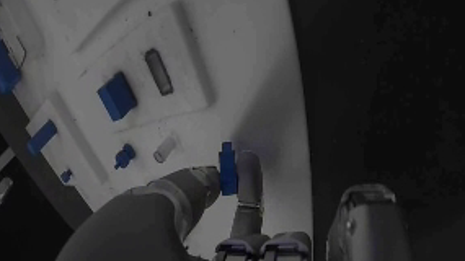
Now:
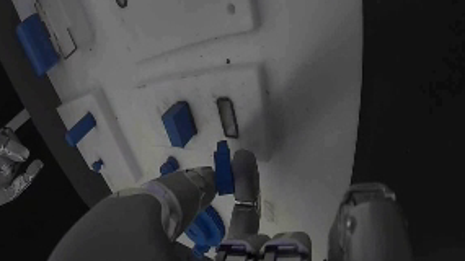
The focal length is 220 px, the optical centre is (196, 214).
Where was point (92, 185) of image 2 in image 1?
[72, 204]
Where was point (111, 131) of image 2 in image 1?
[71, 134]
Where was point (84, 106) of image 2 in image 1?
[44, 115]
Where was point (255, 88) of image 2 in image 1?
[174, 27]
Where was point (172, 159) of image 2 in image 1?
[127, 146]
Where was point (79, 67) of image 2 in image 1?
[37, 78]
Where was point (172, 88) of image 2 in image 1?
[107, 63]
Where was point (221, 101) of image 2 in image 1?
[148, 56]
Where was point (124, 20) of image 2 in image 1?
[59, 10]
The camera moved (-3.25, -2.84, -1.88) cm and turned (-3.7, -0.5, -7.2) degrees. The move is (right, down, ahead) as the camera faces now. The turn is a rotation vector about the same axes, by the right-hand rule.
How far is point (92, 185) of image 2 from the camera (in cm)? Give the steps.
Match in image 1: (72, 204)
Lens distortion: too large to triangulate
Depth by eye ≈ 47.6 cm
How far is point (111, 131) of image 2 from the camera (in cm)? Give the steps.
Match in image 1: (71, 134)
Lens distortion: too large to triangulate
Depth by eye ≈ 23.1 cm
